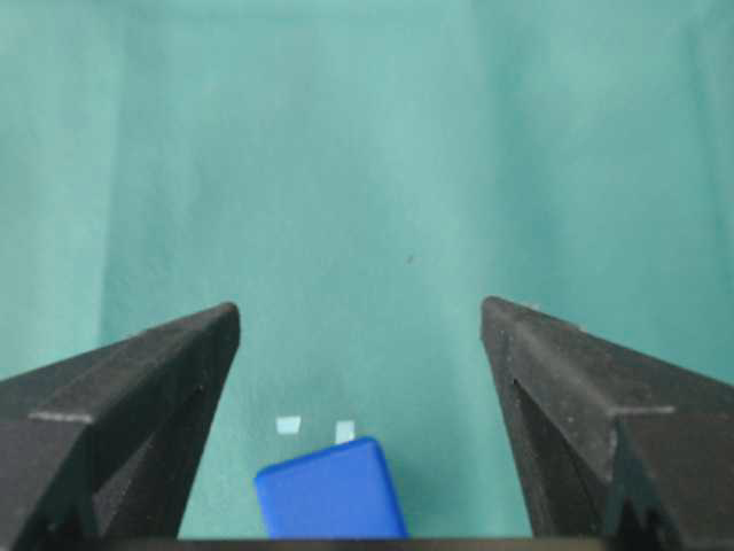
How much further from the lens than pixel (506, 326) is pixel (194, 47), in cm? 16.1
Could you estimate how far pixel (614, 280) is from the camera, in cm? 29.4
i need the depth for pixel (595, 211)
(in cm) 30.0
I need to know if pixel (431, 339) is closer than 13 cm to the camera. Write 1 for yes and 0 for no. 0
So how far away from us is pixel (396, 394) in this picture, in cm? 28.2
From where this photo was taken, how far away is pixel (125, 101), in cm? 30.4
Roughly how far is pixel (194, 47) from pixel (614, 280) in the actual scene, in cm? 19.5
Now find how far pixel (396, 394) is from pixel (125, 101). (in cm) 16.1
